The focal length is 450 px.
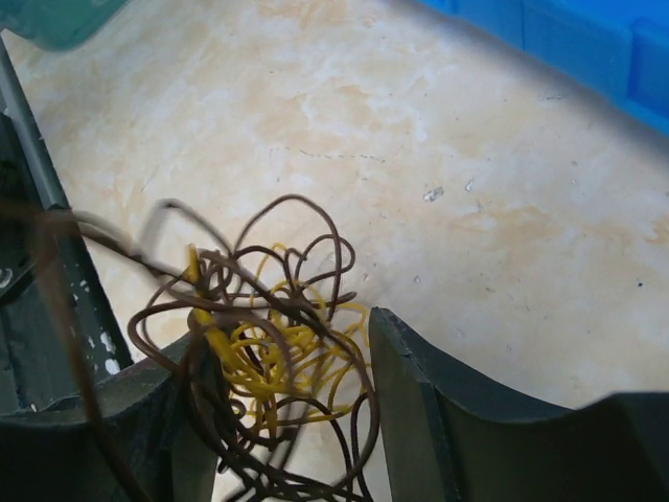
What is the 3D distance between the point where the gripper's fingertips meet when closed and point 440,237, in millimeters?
73

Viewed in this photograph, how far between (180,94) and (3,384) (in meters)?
0.208

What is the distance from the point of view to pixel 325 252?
0.687 feet

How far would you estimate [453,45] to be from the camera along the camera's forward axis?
0.227m

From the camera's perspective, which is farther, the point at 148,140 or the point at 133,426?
the point at 148,140

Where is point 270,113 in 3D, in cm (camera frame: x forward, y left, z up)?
(26.0, 3.7, 7.9)

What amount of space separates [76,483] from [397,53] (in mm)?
238

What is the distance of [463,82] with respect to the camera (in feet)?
0.710

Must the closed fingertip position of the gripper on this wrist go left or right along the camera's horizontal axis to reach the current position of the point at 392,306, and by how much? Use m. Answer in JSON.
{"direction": "right", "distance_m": 0.034}

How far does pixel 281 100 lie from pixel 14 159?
229mm

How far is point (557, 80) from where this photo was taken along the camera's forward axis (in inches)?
7.78

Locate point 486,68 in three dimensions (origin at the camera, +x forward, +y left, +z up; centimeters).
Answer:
(21.4, -7.1, 8.5)

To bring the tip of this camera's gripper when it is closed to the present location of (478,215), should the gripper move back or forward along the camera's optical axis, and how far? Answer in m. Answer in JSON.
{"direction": "forward", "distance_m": 0.039}

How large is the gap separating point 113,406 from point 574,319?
0.149 m

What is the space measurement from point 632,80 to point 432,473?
14.0 centimetres

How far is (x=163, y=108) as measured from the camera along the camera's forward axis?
0.304 metres

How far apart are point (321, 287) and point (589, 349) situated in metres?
0.105

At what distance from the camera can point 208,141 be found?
0.892 ft

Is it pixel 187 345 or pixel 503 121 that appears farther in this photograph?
pixel 503 121

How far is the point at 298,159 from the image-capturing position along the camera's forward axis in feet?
0.780

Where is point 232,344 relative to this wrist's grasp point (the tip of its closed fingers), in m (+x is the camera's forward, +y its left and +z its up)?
(-0.013, 0.021, -0.007)

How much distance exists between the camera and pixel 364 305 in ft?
0.630

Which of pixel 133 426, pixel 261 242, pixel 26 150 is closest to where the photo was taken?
pixel 133 426

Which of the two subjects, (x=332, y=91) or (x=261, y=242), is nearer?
(x=261, y=242)

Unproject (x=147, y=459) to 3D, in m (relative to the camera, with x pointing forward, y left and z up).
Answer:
(0.064, 0.027, -0.030)

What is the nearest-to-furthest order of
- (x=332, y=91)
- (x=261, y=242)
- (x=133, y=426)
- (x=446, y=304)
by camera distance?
(x=133, y=426) → (x=446, y=304) → (x=261, y=242) → (x=332, y=91)

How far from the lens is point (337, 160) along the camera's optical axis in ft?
0.747
